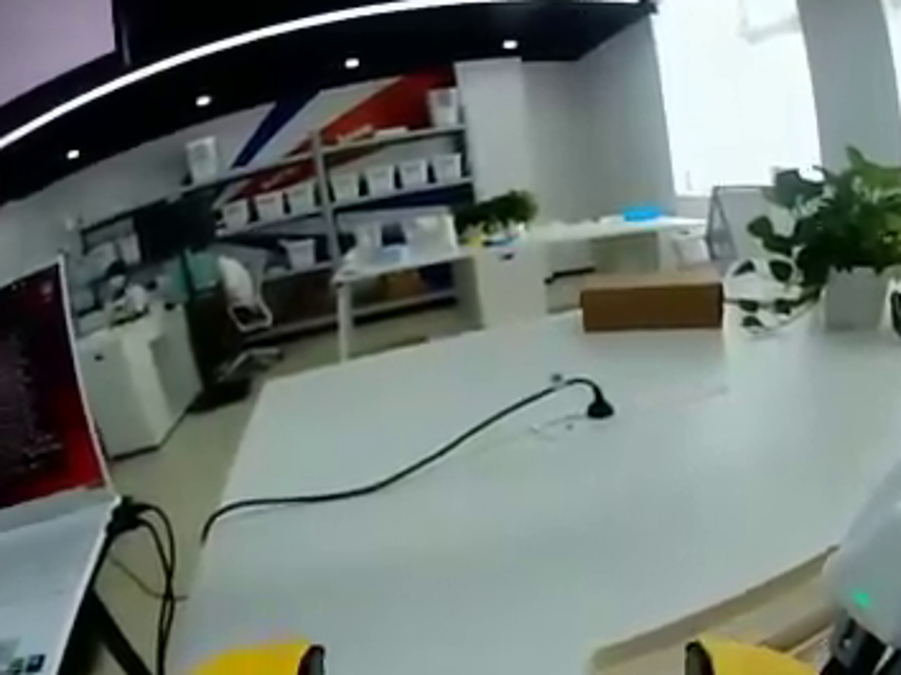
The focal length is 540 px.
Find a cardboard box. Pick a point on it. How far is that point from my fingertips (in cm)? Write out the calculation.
Where the fingertips would meet: pixel (518, 611), depth ≈ 12.4 cm
Cardboard box: pixel (663, 299), depth ≈ 107.8 cm
Ahead = object depth - fingertip depth = 107.8 - 12.4 = 95.4 cm
Right of the fingertips ≈ 28.0 cm
Down from the fingertips ≈ -26.7 cm
Straight-line distance = √(ahead² + right² + down²) = √(95.4² + 28.0² + (-26.7)²) = 102.9 cm
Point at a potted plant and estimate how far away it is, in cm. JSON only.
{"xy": [851, 227], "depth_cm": 88.2}
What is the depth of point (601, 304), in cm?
111.6
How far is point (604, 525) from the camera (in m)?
0.51
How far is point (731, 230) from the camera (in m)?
1.97
